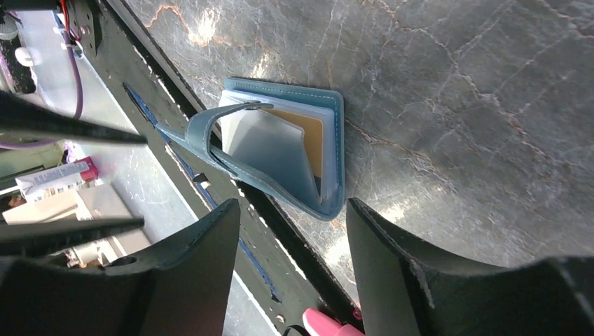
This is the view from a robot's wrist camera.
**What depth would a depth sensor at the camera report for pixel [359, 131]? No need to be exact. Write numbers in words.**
seventeen centimetres

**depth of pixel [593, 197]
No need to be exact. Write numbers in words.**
eleven centimetres

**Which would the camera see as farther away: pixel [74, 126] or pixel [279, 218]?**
pixel [279, 218]

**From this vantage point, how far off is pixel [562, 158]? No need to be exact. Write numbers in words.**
eleven centimetres

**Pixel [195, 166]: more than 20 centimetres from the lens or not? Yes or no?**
yes

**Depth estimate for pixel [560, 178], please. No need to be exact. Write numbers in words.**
eleven centimetres

